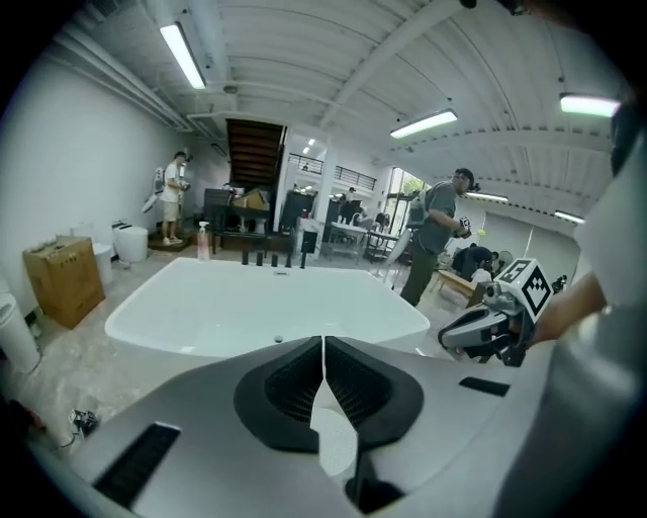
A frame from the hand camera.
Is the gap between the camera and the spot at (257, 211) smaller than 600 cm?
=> Yep.
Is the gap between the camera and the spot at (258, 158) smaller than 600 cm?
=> Yep.
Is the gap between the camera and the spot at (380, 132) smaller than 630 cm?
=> Yep.
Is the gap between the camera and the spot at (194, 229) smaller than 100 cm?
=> Nope.
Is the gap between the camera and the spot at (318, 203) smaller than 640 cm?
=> Yep.
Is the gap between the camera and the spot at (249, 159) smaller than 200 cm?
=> Nope.
